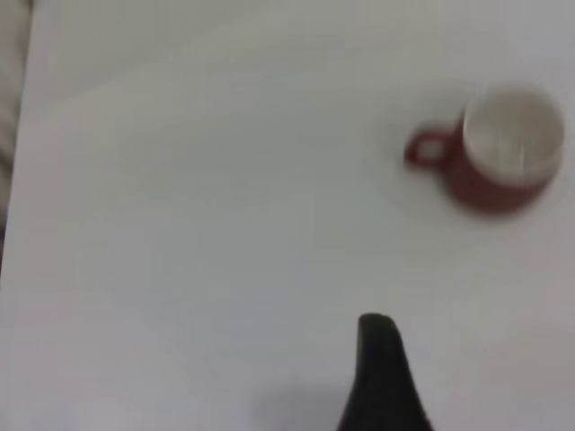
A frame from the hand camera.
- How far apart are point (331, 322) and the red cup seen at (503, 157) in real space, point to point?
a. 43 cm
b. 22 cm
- b
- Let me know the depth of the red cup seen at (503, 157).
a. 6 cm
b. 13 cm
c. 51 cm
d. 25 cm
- c
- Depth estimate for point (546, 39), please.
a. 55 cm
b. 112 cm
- a
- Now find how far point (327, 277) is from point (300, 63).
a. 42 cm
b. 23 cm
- b
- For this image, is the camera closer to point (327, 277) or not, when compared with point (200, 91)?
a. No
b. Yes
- b
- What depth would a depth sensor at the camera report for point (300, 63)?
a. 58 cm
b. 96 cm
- a
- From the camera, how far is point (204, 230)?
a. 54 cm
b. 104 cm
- a
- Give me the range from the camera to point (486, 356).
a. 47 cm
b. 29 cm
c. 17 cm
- a
